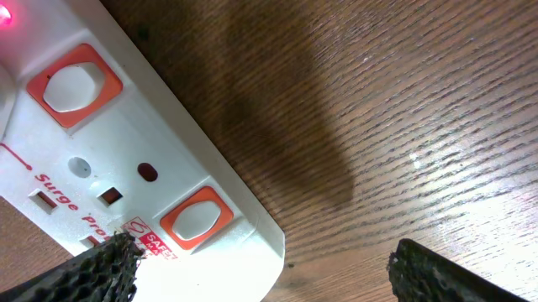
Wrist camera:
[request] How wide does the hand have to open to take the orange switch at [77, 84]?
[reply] Close to 2.2 cm.
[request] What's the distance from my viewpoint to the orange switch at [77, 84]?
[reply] 7.5 cm from the camera.
